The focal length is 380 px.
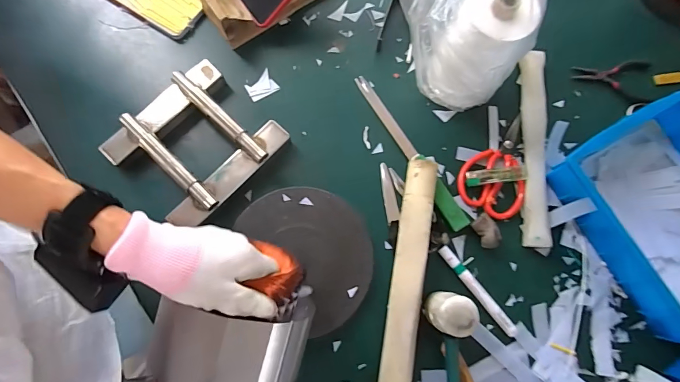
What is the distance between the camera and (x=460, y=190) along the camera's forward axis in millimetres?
550

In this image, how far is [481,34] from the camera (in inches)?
17.43

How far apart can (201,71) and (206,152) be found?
0.388ft

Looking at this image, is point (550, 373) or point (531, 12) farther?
point (550, 373)

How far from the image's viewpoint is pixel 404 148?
1.828ft

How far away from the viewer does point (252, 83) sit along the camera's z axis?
1.896 ft

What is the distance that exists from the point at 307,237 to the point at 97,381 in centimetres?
27.1

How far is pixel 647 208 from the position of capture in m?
0.528

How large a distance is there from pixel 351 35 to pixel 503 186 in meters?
0.333

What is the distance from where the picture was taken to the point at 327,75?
0.591 m

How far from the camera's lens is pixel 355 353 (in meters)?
0.491

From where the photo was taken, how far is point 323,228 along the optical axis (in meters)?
0.519

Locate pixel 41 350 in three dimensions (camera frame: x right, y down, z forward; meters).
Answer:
(-0.256, 0.137, 0.327)

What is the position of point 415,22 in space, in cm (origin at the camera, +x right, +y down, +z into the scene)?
(10.4, -23.2, 52.4)

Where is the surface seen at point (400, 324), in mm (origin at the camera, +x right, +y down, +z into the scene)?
(74, 163, 467)

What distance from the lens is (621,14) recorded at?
65.1 cm

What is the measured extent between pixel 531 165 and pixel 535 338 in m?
0.238

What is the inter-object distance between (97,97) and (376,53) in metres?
0.423

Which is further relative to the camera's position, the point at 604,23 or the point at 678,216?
the point at 604,23

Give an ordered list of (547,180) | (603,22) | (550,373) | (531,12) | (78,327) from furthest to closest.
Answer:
(603,22) → (547,180) → (550,373) → (531,12) → (78,327)

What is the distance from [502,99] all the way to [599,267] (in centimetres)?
27.9

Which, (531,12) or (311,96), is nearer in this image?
(531,12)

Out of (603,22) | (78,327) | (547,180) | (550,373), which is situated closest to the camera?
(78,327)
